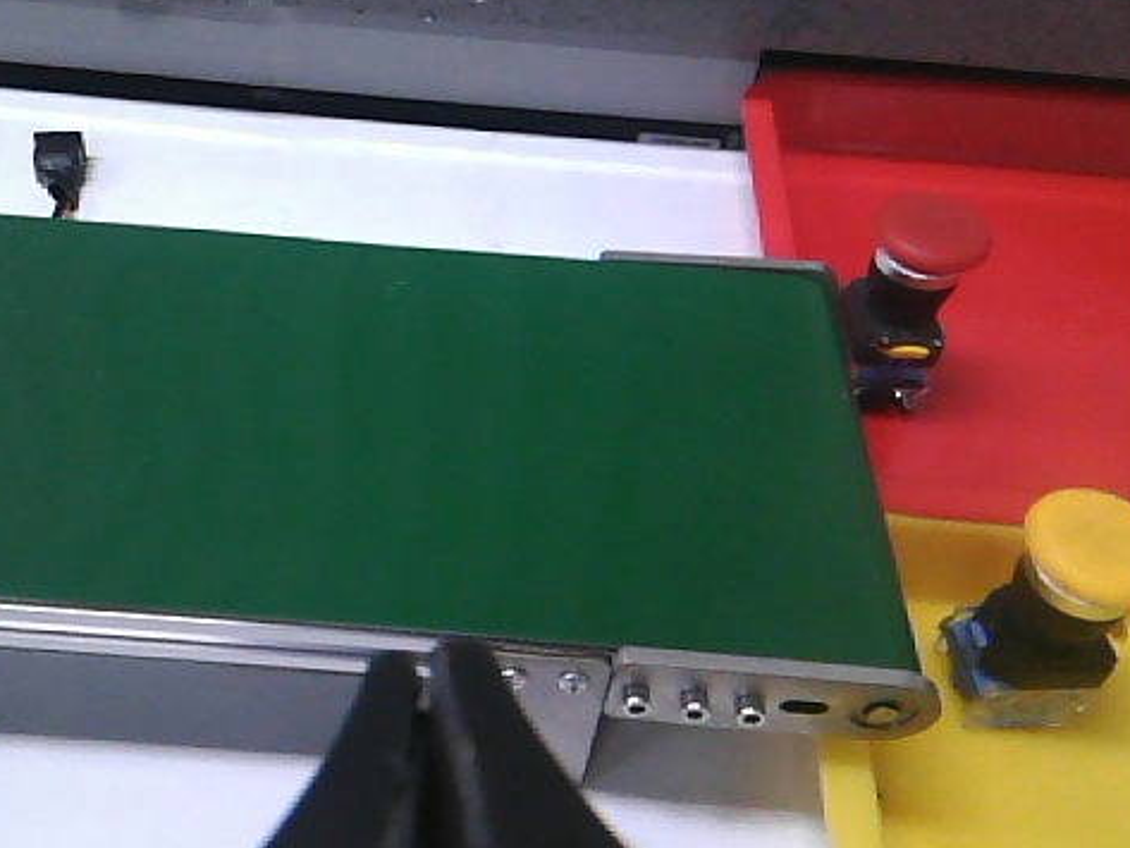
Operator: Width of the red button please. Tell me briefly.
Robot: Roughly 3.5 cm.
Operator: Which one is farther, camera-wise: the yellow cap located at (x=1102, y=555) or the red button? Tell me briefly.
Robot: Looks like the red button.
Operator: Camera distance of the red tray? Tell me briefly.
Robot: Looks like 45.6 cm.
